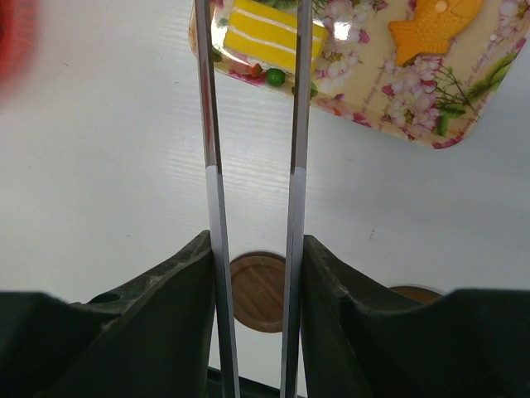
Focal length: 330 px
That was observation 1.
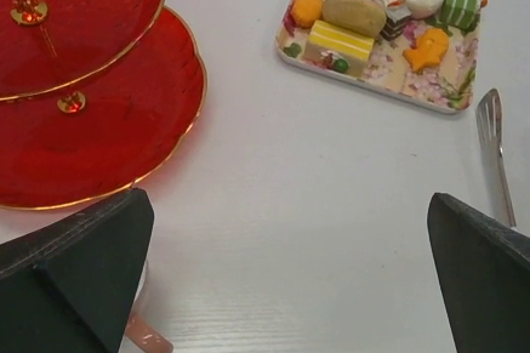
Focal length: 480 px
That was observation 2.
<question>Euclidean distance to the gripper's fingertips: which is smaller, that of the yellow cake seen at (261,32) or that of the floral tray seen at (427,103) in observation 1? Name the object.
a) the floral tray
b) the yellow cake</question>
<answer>b</answer>
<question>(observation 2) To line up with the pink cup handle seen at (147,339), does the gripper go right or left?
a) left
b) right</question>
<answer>a</answer>
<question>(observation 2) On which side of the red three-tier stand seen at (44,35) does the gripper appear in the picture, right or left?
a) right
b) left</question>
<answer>a</answer>
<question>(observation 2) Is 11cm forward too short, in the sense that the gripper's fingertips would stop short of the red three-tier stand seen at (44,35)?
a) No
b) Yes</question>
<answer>b</answer>
